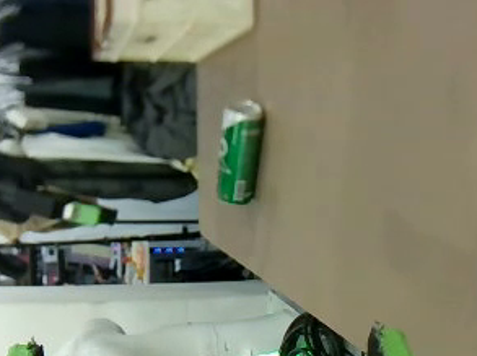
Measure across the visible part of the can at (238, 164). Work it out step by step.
True span ~ 14.2 cm
Opposite edges: (234, 204), (245, 102)
Span in the image = sqrt((245 - 234)**2 + (204 - 102)**2) = 103 px
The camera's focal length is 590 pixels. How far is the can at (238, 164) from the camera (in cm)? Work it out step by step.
Depth = focal length * true span / span in the image = 590 * 14.2 / 103 = 81.3 cm
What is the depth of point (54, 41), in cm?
195.6
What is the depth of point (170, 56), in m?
1.10
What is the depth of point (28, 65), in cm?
201.1
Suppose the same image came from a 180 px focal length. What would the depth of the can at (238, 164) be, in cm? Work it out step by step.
Depth = focal length * true span / span in the image = 180 * 14.2 / 103 = 24.8 cm
